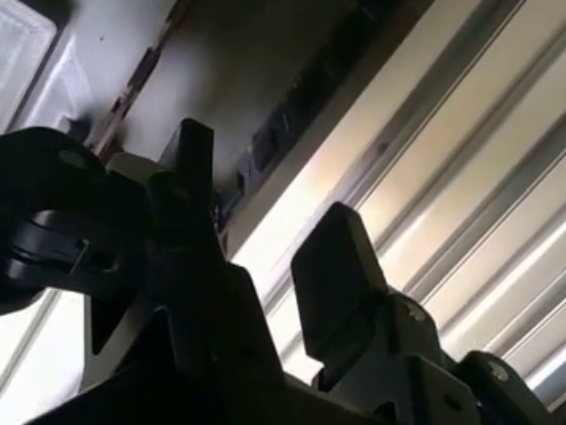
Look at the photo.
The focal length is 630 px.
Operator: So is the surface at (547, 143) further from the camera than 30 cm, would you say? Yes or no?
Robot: no
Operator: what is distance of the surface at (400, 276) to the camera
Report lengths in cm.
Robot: The surface at (400, 276) has a depth from the camera of 20.3 cm.
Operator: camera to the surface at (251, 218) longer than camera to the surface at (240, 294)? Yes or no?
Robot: yes
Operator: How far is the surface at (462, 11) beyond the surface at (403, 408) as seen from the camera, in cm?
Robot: Taking the surface at (403, 408) as the reference, the surface at (462, 11) is farther away by 7.5 cm.
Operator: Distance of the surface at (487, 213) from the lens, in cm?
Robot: The estimated depth of the surface at (487, 213) from the camera is 19.4 cm.
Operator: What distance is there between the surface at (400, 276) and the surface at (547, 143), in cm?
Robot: The distance from the surface at (400, 276) to the surface at (547, 143) is 5.9 cm.
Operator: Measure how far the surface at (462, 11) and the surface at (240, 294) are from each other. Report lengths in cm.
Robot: The distance from the surface at (462, 11) to the surface at (240, 294) is 10.9 cm.
